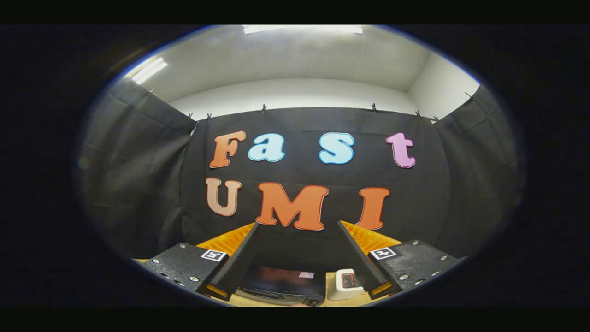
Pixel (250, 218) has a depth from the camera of 821 mm.
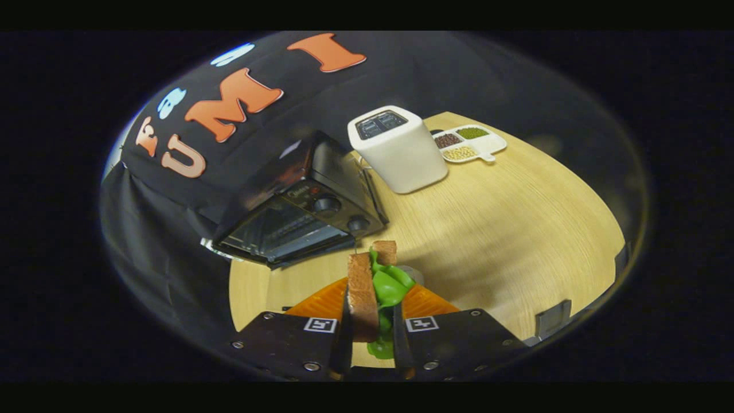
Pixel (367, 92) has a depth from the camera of 511 mm.
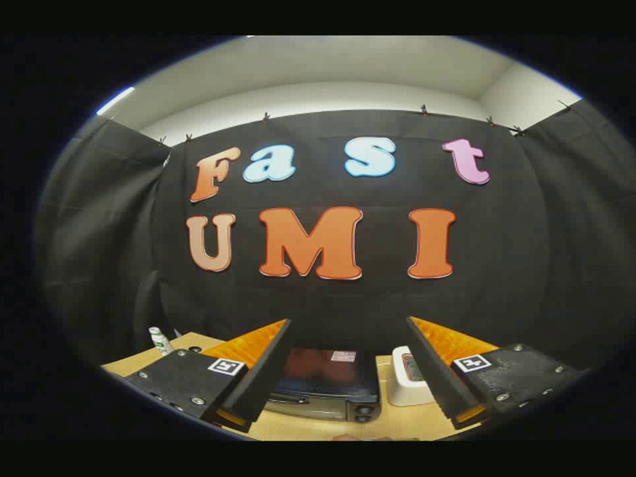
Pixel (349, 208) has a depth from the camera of 880 mm.
